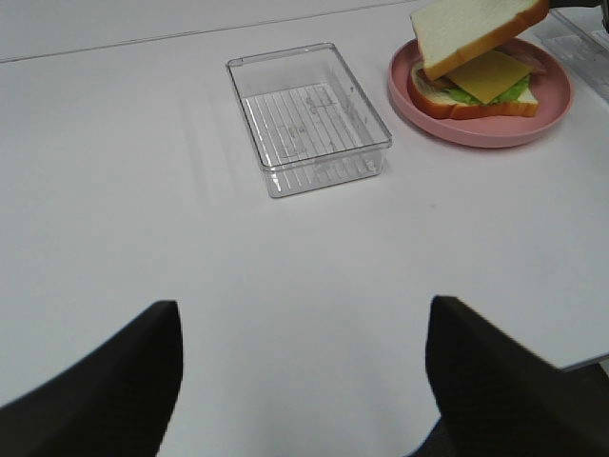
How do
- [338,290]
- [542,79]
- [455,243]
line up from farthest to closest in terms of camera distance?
[542,79] > [455,243] > [338,290]

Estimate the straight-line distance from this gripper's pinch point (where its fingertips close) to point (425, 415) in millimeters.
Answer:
261

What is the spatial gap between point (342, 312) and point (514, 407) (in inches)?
12.47

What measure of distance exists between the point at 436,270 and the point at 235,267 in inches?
7.02

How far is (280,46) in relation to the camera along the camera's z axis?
655 millimetres

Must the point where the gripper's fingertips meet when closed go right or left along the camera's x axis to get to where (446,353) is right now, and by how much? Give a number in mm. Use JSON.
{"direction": "right", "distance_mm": 33}

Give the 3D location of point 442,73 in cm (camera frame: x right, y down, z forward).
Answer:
(15.4, -14.7, 51.8)

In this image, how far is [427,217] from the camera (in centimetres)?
45.6

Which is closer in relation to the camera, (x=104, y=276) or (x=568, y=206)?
(x=104, y=276)

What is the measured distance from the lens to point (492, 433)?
0.086 m

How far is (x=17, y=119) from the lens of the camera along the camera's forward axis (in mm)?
554

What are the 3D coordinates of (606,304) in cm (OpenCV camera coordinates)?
(25.3, 8.0, 39.5)

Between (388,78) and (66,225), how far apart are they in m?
0.387

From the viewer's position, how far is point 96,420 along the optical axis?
7.4cm

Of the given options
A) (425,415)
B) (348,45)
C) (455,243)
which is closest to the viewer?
(425,415)

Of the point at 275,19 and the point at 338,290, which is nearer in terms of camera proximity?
the point at 338,290

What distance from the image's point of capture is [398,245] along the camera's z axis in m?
0.435

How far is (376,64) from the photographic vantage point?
62.6 cm

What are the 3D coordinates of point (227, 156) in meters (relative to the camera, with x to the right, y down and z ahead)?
(-0.082, -0.056, 0.513)

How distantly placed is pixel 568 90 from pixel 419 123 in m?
0.176

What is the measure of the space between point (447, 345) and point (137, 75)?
0.597 m

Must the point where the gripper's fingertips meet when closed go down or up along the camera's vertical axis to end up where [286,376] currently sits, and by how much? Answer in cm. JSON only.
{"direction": "down", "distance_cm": 9.6}

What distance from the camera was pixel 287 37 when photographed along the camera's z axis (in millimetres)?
670

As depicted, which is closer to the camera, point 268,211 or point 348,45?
point 268,211

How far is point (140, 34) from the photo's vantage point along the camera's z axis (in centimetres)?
67.5

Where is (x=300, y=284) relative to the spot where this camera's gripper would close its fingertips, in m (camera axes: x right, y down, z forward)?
(-0.002, 0.035, 0.288)

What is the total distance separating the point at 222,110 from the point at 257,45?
148mm
